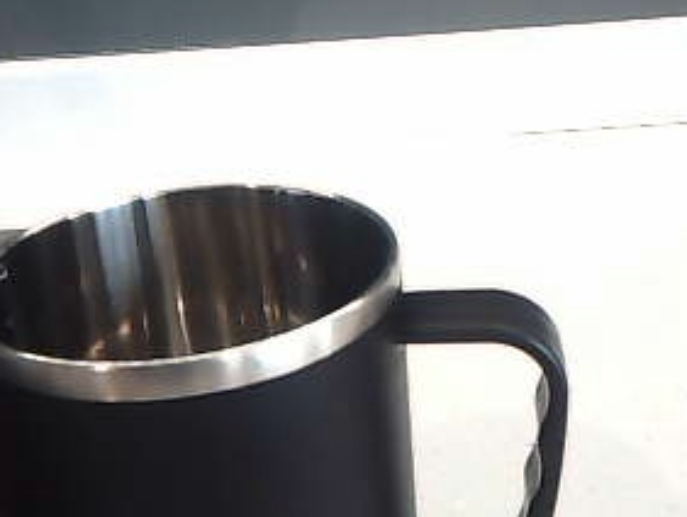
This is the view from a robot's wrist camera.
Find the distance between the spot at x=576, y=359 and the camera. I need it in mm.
Looks like 390 millimetres.

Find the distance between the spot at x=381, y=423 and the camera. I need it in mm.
Looks like 213 millimetres.

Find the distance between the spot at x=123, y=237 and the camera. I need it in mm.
Looks like 250 millimetres.

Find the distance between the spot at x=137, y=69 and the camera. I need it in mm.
Looks like 606 millimetres.

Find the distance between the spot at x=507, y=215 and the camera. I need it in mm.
Looks like 511 millimetres.

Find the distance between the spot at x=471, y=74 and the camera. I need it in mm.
Looks like 602 millimetres.

